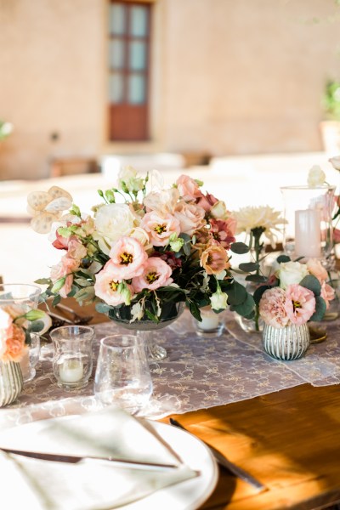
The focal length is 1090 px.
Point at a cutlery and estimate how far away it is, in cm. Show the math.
Pixel: (228, 462)
Endpoints: (169, 419), (265, 490)
Span in the image = √((265 − 169)² + (490 − 419)²) = 119 px
Physical span ≈ 15.0 cm
Distance from the camera = focal length × physical span / span in the image = 1090 × 15.0 / 119 = 137.4 cm
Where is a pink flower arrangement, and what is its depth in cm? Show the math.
Pixel: (146, 248)
Endpoints: (32, 226), (245, 252)
Span in the image = √((245 − 32)² + (252 − 226)²) = 215 px
Physical span ≈ 32.4 cm
Distance from the camera = focal length × physical span / span in the image = 1090 × 32.4 / 215 = 164.3 cm
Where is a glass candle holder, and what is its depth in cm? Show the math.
Pixel: (308, 222)
Endpoints: (308, 186), (308, 257)
Span in the image = 257 − 186 = 71 px
Physical span ≈ 12.7 cm
Distance from the camera = focal length × physical span / span in the image = 1090 × 12.7 / 71 = 195.0 cm
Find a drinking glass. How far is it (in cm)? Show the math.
Pixel: (122, 373)
Endpoints: (117, 334), (128, 411)
Span in the image = √((128 − 117)² + (411 − 334)²) = 78 px
Physical span ≈ 10.7 cm
Distance from the camera = focal length × physical span / span in the image = 1090 × 10.7 / 78 = 149.5 cm
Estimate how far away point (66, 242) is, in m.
1.66
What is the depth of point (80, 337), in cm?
164.2
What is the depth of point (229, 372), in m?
1.69
